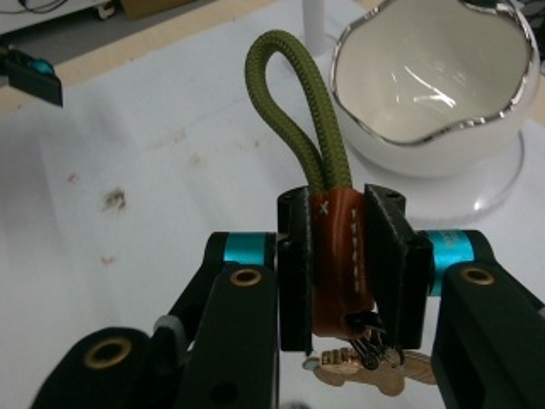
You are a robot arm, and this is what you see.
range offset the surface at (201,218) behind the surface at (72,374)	241mm
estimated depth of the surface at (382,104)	302mm
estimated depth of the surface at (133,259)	282mm
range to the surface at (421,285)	73mm
